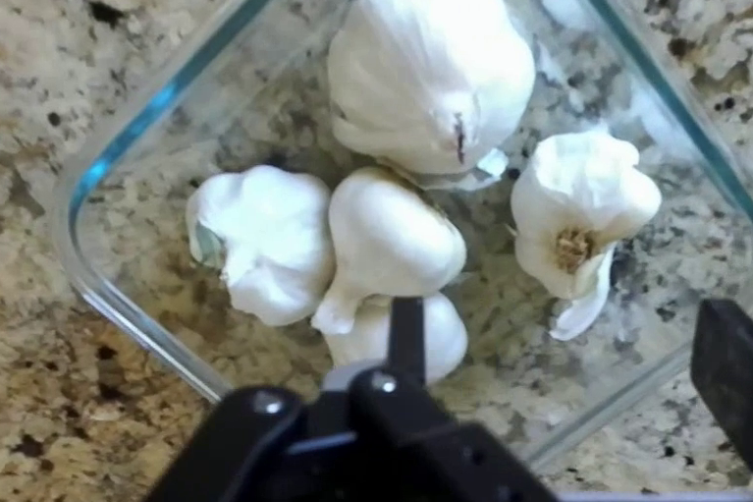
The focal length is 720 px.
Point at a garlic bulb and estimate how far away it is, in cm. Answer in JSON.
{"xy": [431, 59], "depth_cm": 20.0}
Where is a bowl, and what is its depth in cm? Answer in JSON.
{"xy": [226, 113], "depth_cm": 24.8}
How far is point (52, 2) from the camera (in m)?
0.233
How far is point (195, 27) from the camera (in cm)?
23.8
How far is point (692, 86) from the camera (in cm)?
25.0
